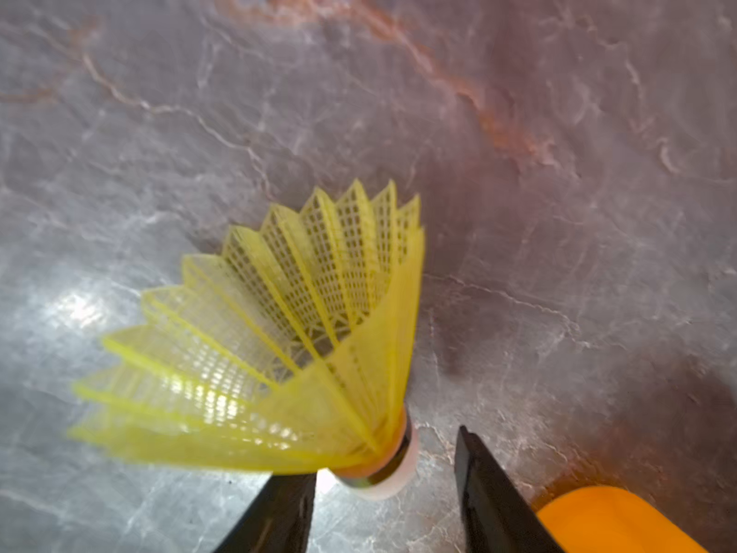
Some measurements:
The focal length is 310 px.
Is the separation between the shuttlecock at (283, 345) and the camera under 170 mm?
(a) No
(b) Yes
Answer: (b)
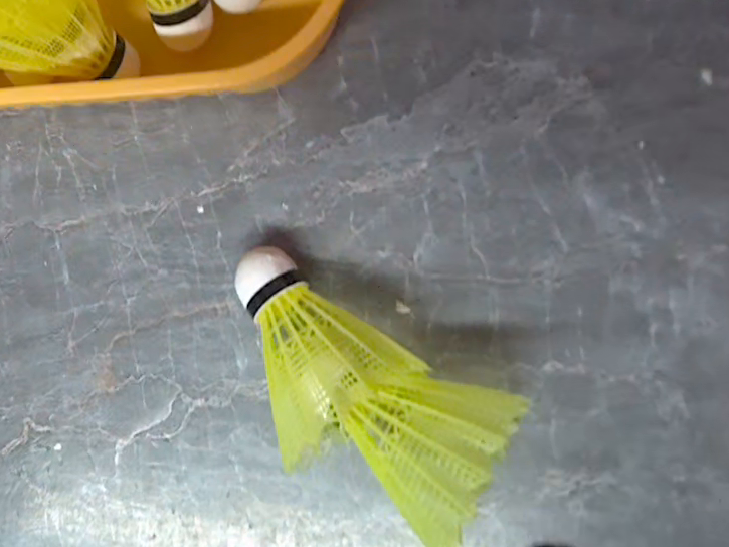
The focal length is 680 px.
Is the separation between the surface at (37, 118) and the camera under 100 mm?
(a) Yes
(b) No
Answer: (b)
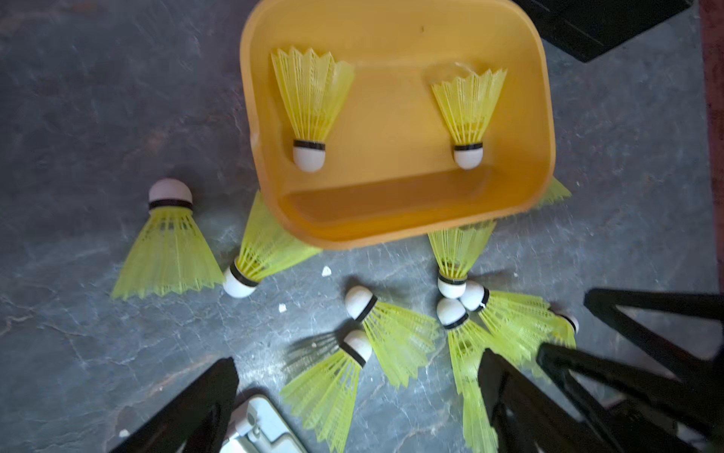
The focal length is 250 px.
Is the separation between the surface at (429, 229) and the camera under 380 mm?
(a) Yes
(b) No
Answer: (a)
